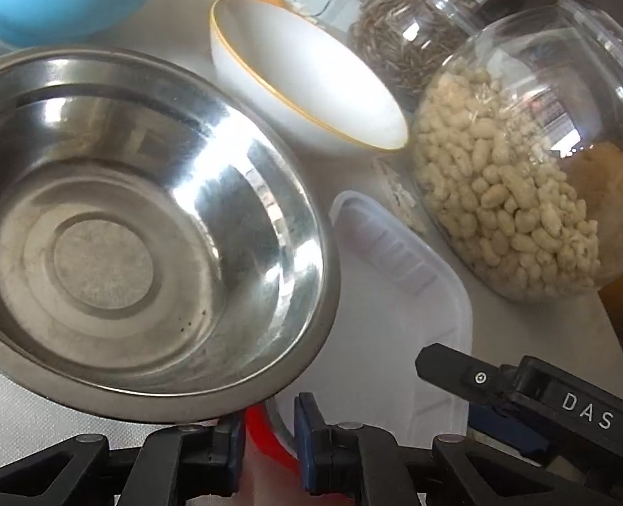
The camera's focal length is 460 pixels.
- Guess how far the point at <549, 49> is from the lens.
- 332 millimetres.
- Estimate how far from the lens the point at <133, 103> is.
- 199 millimetres.
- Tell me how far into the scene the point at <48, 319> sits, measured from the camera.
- 159 millimetres.
